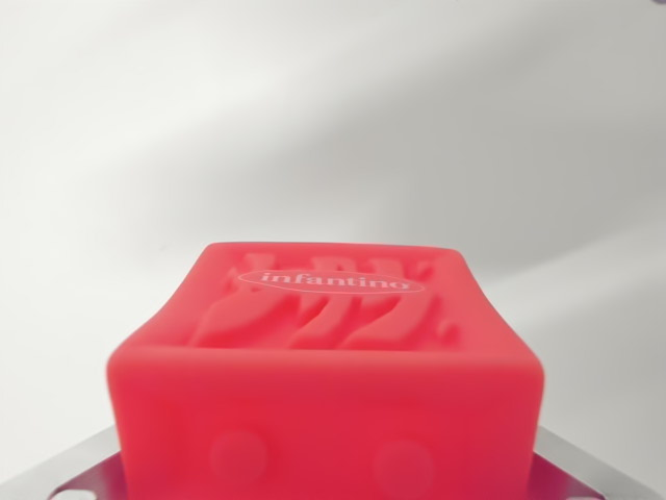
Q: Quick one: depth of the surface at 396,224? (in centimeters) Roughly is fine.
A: 19 cm.
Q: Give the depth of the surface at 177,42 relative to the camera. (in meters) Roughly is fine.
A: 0.18 m.
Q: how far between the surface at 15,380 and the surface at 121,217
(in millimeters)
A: 85 mm.
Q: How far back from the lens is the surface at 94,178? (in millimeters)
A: 191 mm.
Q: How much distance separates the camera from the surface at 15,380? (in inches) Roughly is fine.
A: 8 in.
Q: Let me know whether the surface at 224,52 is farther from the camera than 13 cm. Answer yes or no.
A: Yes.
